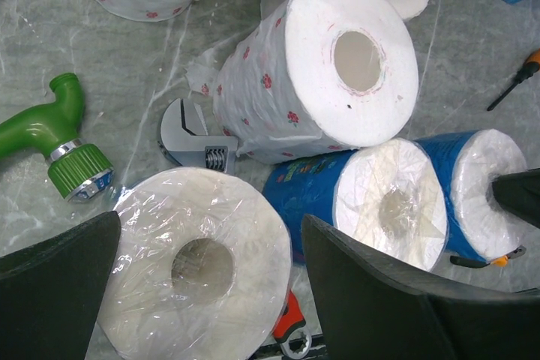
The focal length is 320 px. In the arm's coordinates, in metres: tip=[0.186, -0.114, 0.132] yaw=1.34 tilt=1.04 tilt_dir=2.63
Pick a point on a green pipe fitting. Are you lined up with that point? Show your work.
Green pipe fitting: pixel (40, 129)
Going straight down, the gripper lands at: (193, 219)
Error right in the image ≈ -0.079 m
Error up in the image ≈ 0.057 m
Image right, in the arm's axes = (cos(yaw), sin(yaw)) = (cos(1.34), sin(1.34)) = (0.229, 0.973)
Image up, in the arm's axes = (-sin(yaw), cos(yaw)) = (-0.973, 0.229)
Move = error right * image right + error up * image up = -0.079 * (0.229, 0.973) + 0.057 * (-0.973, 0.229) = (-0.074, -0.064) m
New position = tip + move = (0.186, -0.114) + (-0.074, -0.064) = (0.112, -0.178) m
Length of the move = sqrt((-0.074)^2 + (-0.064)^2) = 0.098 m
Lined up (within 0.02 m)? 0.098 >= 0.02, so no
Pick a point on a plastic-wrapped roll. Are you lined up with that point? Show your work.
Plastic-wrapped roll: pixel (475, 155)
Going straight down, the gripper lands at: (193, 219)
Error right in the image ≈ 0.236 m
Error up in the image ≈ 0.050 m
Image right, in the arm's axes = (cos(yaw), sin(yaw)) = (cos(1.34), sin(1.34)) = (0.229, 0.973)
Image up, in the arm's axes = (-sin(yaw), cos(yaw)) = (-0.973, 0.229)
Move = error right * image right + error up * image up = 0.236 * (0.229, 0.973) + 0.050 * (-0.973, 0.229) = (0.005, 0.241) m
New position = tip + move = (0.186, -0.114) + (0.005, 0.241) = (0.191, 0.127) m
Length of the move = sqrt(0.005^2 + 0.241^2) = 0.241 m
Lined up (within 0.02 m)? 0.241 >= 0.02, so no
